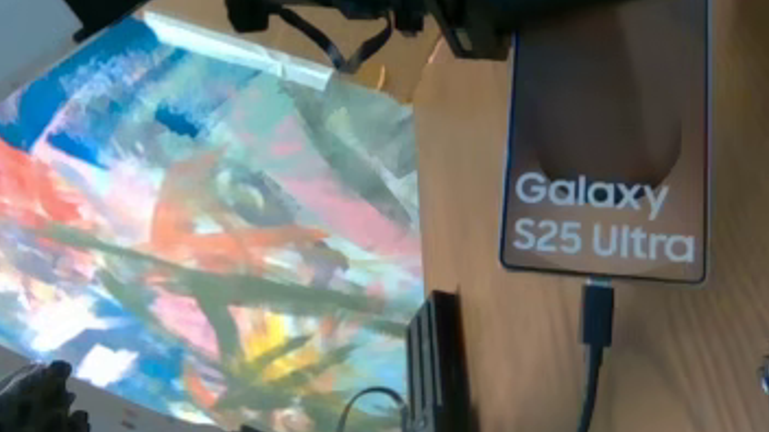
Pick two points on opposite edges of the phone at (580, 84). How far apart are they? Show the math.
Real span ~ 7.6 cm
Endpoints: (511, 82), (707, 90)
Span in the image = sqrt((707 - 511)**2 + (90 - 82)**2) = 196 px
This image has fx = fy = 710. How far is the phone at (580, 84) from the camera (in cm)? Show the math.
Depth = focal length * real span / span in the image = 710 * 7.6 / 196 = 27.5 cm
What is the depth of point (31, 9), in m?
0.299
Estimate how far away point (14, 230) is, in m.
1.099
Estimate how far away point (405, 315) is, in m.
1.225
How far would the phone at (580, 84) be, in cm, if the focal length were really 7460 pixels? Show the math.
Depth = focal length * real span / span in the image = 7460 * 7.6 / 196 = 289.3 cm
